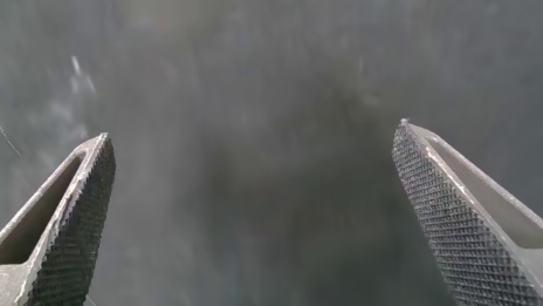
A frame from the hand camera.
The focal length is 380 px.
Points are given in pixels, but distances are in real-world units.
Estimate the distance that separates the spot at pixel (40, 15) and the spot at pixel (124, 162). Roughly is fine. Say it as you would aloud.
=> Fourteen centimetres.
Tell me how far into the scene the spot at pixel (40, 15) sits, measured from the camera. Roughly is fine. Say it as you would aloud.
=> Twenty-seven centimetres.
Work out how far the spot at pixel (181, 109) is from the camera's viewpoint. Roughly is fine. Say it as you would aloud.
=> Twenty-four centimetres.
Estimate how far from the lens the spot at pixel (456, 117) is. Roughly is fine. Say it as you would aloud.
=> Twenty-four centimetres.
